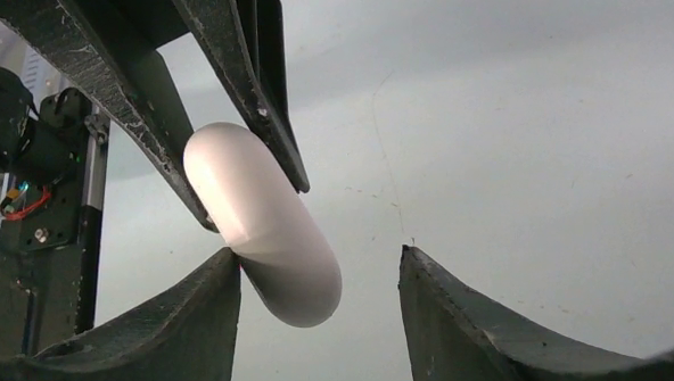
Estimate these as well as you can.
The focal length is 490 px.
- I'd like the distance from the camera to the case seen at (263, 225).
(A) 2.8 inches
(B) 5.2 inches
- B
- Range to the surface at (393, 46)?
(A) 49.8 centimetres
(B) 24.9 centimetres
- A
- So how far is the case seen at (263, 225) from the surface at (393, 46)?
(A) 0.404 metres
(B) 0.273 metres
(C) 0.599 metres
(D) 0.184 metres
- A
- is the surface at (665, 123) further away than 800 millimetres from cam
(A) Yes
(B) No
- B
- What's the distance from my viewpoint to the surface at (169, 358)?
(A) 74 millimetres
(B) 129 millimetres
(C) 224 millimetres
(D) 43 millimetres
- A
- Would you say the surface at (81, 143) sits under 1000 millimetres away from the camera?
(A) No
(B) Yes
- B
